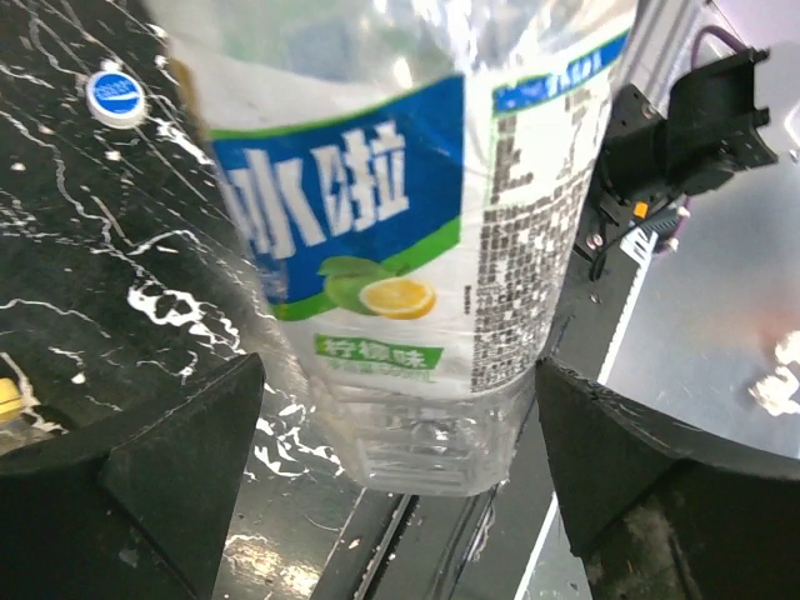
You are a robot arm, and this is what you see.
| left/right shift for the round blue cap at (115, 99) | Left 17 cm. |
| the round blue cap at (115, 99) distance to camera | 29 cm. |
